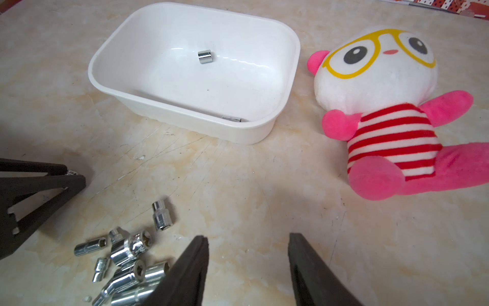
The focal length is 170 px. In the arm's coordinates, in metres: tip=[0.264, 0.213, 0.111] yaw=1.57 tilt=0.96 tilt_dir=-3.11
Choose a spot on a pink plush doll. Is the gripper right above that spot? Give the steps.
Pink plush doll: at (383, 106)
Spot straight below the gripper: (248, 249)
Error right in the image ≈ 0.134 m
Error up in the image ≈ 0.118 m
Image right, in the arm's axes = (cos(yaw), sin(yaw)) = (cos(1.57), sin(1.57)) = (0.001, 1.000)
Image up, in the arm's axes = (-sin(yaw), cos(yaw)) = (-1.000, 0.001)
Move = error right × image right + error up × image up = 0.134 × (0.001, 1.000) + 0.118 × (-1.000, 0.001) = (-0.118, 0.134) m
Goal = tip + move = (0.264, 0.213) + (-0.118, 0.134) = (0.146, 0.347) m
Length of the move = √((-0.118)² + 0.134²) = 0.179 m
Lined up (within 0.02 m)? 0.179 ≥ 0.02, so no
